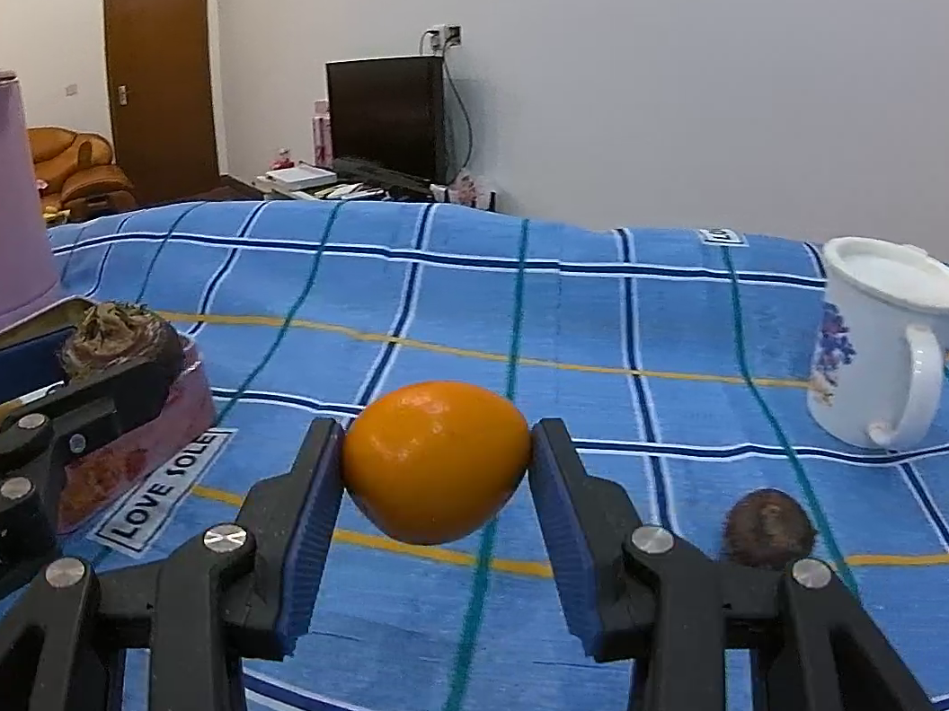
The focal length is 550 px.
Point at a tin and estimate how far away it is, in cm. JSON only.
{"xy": [140, 450], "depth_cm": 23.4}
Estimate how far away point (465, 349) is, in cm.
34.8
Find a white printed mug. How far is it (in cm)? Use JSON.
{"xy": [886, 342], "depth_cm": 20.5}
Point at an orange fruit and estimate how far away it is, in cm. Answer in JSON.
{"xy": [437, 472], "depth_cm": 10.2}
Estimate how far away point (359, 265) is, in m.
0.41
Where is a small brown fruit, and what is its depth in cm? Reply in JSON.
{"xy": [769, 526], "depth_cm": 17.0}
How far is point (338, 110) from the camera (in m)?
2.24
